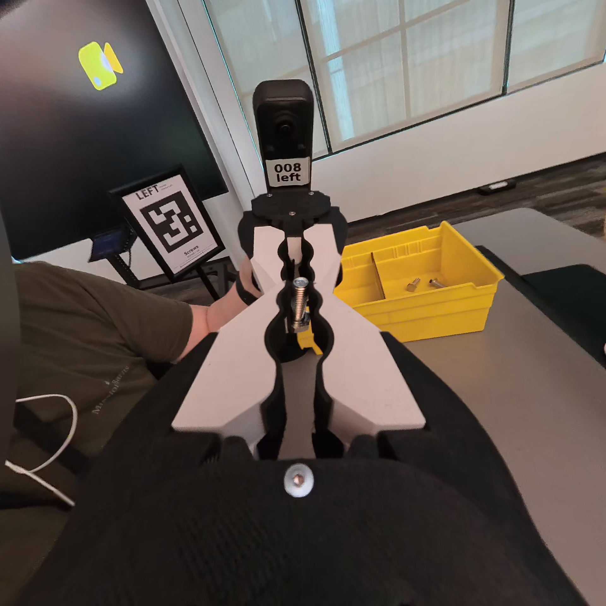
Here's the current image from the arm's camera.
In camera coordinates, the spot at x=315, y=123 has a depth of 2.43 metres.
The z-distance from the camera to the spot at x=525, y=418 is 0.28 metres.
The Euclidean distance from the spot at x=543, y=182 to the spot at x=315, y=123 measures 2.20 metres.
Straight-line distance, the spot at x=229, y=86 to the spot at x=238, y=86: 0.10 metres.
